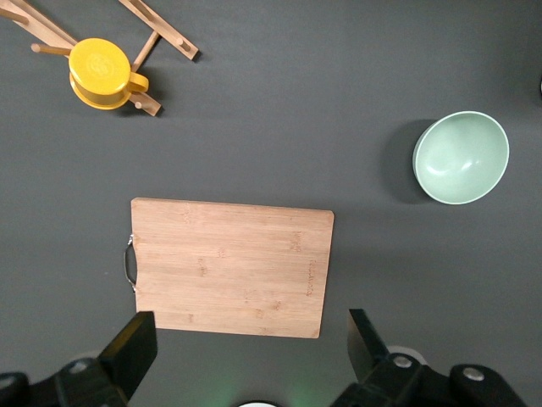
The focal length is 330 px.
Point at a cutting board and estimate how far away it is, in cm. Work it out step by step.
Position in the image: (224, 267)
Endpoints: (136, 262), (326, 275)
Span in pixels = sqrt((326 - 136)**2 + (275 - 262)**2) = 190 px
Actual span ~ 32.3 cm
Depth = focal length * actual span / span in pixels = 330 * 32.3 / 190 = 56.1 cm
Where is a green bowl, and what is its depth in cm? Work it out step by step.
Position in the image: (460, 160)
Endpoints: (443, 119), (481, 196)
Span in pixels = sqrt((481 - 443)**2 + (196 - 119)**2) = 86 px
Actual span ~ 12.9 cm
Depth = focal length * actual span / span in pixels = 330 * 12.9 / 86 = 49.5 cm
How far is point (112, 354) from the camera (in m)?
0.115
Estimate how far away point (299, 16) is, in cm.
47.1
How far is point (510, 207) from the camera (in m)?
0.542
